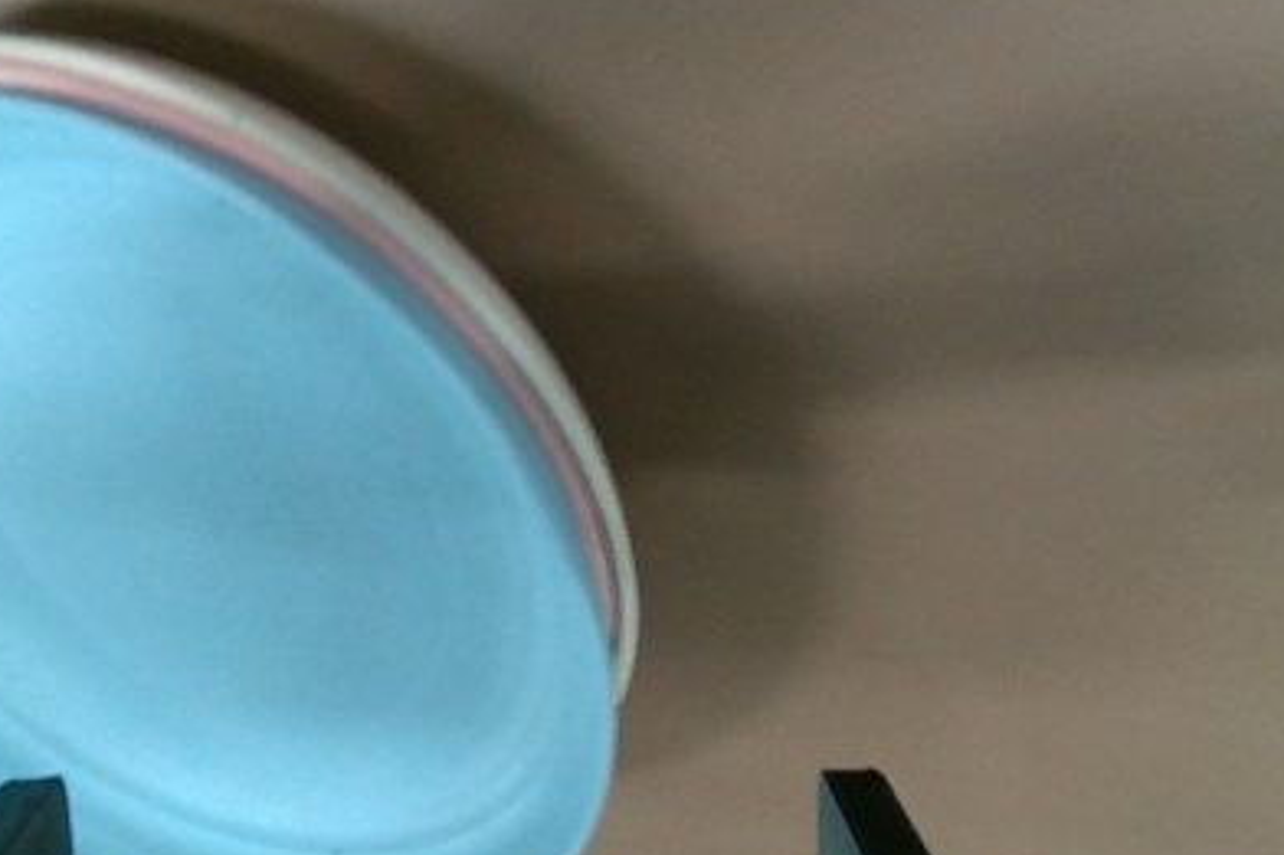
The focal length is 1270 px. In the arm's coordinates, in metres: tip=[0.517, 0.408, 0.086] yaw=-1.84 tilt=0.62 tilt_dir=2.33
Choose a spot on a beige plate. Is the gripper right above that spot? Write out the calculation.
Beige plate: at (581, 440)
Going straight down, the gripper lands at: (562, 551)
Gap right in the image ≈ 0.000 m
Gap up in the image ≈ 0.016 m
Image right, in the arm's axes = (cos(yaw), sin(yaw)) = (cos(-1.84), sin(-1.84)) = (-0.266, -0.964)
Image up, in the arm's axes = (-sin(yaw), cos(yaw)) = (0.964, -0.266)
Move = gap right * image right + gap up * image up = 0.000 * (-0.266, -0.964) + 0.016 * (0.964, -0.266) = (0.015, -0.004) m
Target = tip + move = (0.517, 0.408) + (0.015, -0.004) = (0.532, 0.404) m
Length of the move = sqrt(0.015^2 + (-0.004)^2) = 0.016 m
Lined up (within 0.02 m)? 0.016 < 0.02, so yes
